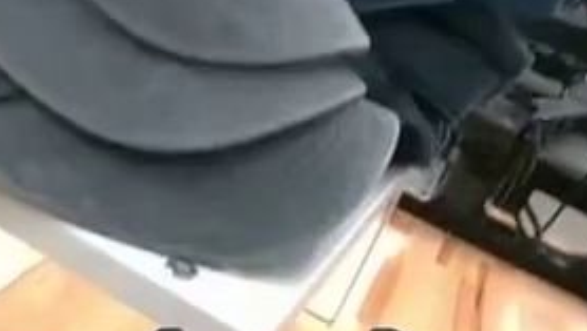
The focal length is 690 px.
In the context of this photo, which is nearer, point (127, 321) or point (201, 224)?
point (201, 224)

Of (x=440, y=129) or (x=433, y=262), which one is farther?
(x=433, y=262)

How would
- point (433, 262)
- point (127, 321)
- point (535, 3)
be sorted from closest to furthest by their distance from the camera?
point (535, 3) < point (127, 321) < point (433, 262)

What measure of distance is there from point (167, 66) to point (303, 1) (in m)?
0.054

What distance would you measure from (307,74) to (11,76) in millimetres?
90

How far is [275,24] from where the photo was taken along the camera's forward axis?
214mm

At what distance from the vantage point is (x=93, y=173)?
0.191 metres

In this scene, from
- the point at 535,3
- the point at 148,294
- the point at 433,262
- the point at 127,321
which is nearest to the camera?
the point at 148,294

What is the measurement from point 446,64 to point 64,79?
192 mm

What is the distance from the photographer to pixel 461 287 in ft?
2.071

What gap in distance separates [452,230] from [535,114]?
14.3 centimetres

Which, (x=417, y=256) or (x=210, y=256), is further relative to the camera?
(x=417, y=256)

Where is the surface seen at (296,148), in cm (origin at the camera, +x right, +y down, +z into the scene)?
(0.0, -0.5, 21.6)

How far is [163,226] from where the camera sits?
0.629 feet

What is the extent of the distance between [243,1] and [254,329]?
0.098 metres

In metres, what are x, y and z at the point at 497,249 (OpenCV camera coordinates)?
(0.208, 0.089, 0.726)

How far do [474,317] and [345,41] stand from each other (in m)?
0.411

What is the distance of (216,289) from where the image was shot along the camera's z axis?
0.598ft

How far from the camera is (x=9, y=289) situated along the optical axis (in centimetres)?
37.7

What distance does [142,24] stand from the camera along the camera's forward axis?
0.194 meters

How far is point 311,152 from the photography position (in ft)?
0.713

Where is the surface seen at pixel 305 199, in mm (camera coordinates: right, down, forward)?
(3, 10, 209)

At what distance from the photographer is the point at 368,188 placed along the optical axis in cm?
22.4
